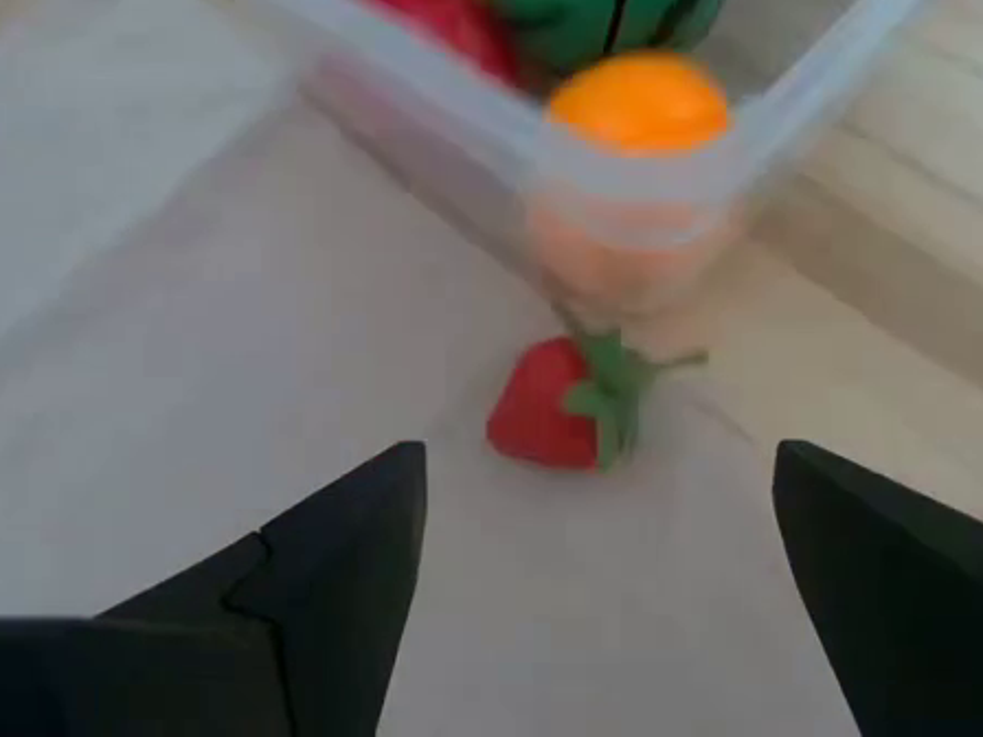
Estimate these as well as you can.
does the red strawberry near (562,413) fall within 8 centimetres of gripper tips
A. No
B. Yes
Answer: B.
